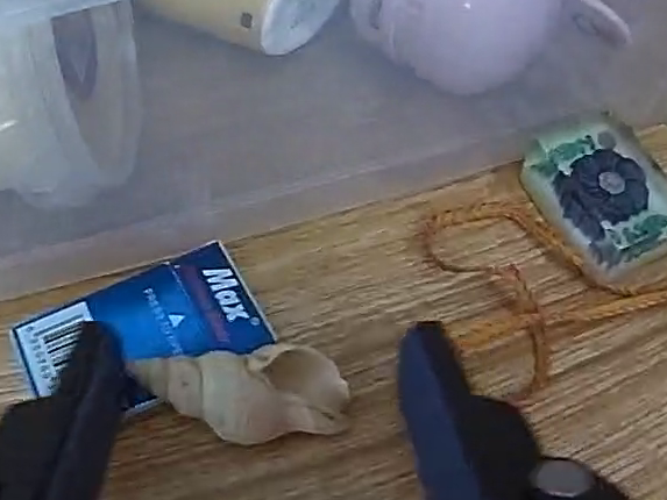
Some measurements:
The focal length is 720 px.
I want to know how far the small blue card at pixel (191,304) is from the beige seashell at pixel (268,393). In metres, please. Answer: 0.027 metres
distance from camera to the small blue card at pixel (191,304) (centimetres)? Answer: 13.8 centimetres
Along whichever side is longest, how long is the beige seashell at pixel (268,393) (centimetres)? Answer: 3.2 centimetres
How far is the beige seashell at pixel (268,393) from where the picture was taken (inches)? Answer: 4.7 inches
